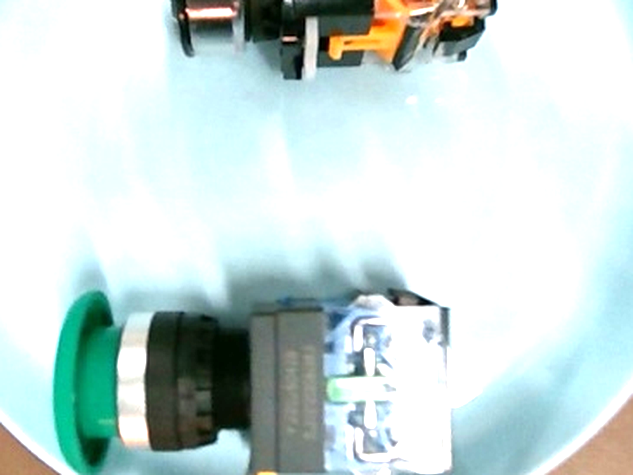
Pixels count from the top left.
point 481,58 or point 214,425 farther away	point 481,58
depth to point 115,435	0.140 m
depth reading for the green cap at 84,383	0.135 m
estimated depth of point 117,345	0.138 m
